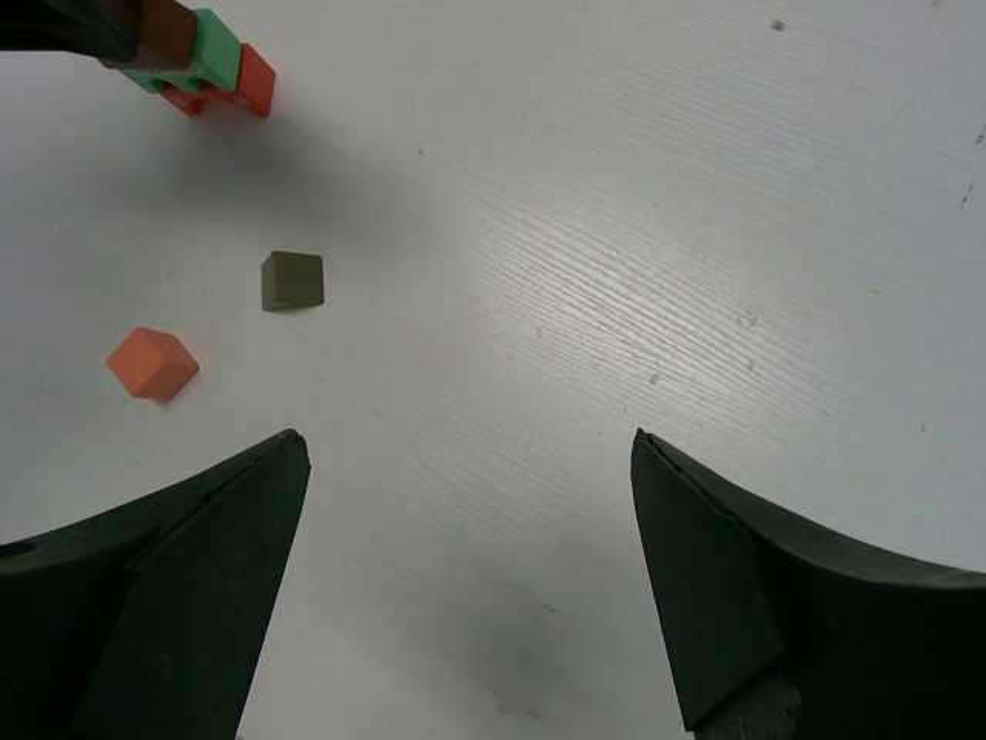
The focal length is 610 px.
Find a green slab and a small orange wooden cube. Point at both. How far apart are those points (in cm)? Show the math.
Green slab: at (217, 45), depth ≈ 32.4 cm
Small orange wooden cube: at (151, 363), depth ≈ 33.6 cm
Difference across the image ≈ 17.7 cm
Depth difference = 33.6 - 32.4 = 1.2 cm
Total distance = √(difference across the image² + depth difference²) = √(17.7² + 1.2²) = 17.7 cm
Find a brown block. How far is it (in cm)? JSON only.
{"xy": [165, 23], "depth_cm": 30.0}
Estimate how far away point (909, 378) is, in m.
0.286
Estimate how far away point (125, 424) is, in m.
0.371
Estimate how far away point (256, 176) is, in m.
0.369
